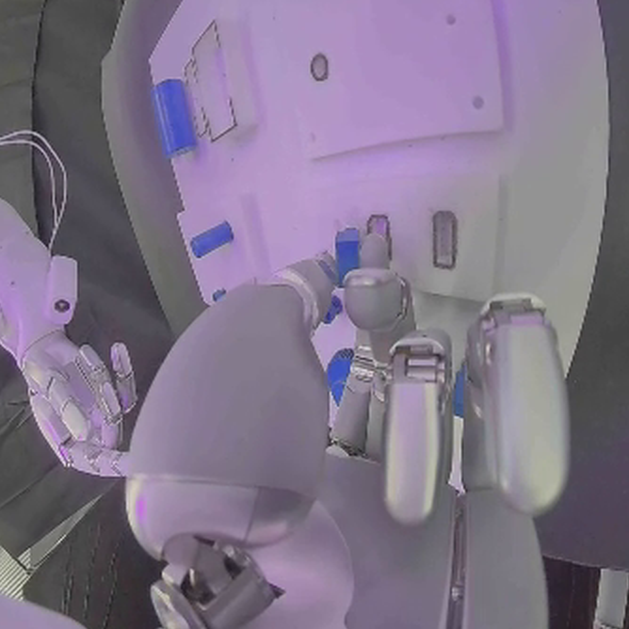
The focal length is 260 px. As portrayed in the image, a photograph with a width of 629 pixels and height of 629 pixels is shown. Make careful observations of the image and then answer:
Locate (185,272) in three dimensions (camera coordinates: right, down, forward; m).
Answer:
(-0.216, -0.056, 0.393)

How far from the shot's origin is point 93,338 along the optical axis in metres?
0.855

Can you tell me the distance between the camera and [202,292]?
0.323 m

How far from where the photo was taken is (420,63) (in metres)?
0.084

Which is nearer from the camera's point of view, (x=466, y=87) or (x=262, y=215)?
(x=466, y=87)

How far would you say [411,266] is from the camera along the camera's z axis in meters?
0.132

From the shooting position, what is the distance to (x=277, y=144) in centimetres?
16.1

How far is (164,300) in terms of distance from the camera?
0.574 meters

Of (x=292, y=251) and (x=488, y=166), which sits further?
(x=292, y=251)

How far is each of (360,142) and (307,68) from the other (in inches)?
1.90

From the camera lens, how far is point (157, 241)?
446 mm

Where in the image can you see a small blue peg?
[347,249]

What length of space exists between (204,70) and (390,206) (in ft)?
0.544

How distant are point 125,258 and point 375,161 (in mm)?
1138

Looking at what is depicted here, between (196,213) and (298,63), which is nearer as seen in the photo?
(298,63)

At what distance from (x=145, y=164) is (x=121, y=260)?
749mm

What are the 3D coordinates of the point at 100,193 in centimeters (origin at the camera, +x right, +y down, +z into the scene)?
(-84.4, -37.7, 75.3)

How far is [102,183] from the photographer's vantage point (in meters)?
0.748
